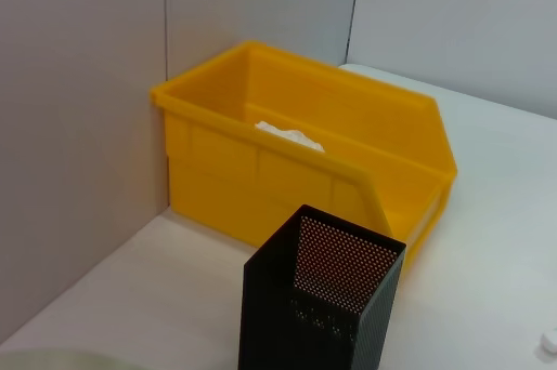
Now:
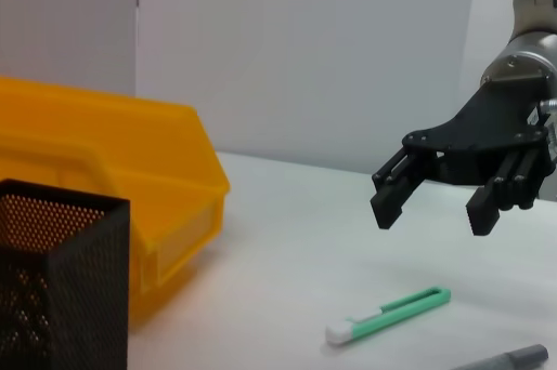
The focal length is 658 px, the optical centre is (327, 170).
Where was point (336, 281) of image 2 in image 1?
[547, 272]
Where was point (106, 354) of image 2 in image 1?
[374, 355]
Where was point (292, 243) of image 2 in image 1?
[503, 217]
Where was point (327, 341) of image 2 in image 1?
[542, 346]
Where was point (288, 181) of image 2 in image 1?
[495, 130]
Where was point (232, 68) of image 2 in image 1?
[451, 3]
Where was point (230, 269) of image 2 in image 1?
[449, 245]
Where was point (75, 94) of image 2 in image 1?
[328, 71]
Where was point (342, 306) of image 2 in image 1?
[555, 304]
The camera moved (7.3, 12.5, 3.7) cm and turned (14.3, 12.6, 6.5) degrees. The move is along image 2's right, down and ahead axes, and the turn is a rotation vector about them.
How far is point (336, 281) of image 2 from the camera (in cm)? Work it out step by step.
Match in image 1: (547, 272)
Lens distortion: small
Corrected for the turn = (547, 272) rotated by (-14.3, -12.6, -6.5) degrees = (423, 422)
Shift in y = 422 - 281 = 141 px
Pixels from centre = 422 - 170 = 252 px
Depth = (focal length * move down - pixels from centre * move ahead) / shift = (658 * 12.5 - 252 * 3.7) / 141 = (8225 - 932.4) / 141 = 7292.6 / 141 = 51.7 cm
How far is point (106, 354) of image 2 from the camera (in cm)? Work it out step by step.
Match in image 1: (374, 355)
Lens distortion: small
Corrected for the turn = (374, 355) rotated by (-14.3, -12.6, -6.5) degrees = (259, 553)
Shift in y = 553 - 354 = 199 px
Pixels from centre = 553 - 170 = 383 px
Depth = (focal length * move down - pixels from centre * move ahead) / shift = (658 * 12.5 - 383 * 3.7) / 199 = (8225 - 1417.1) / 199 = 6807.9 / 199 = 34.2 cm
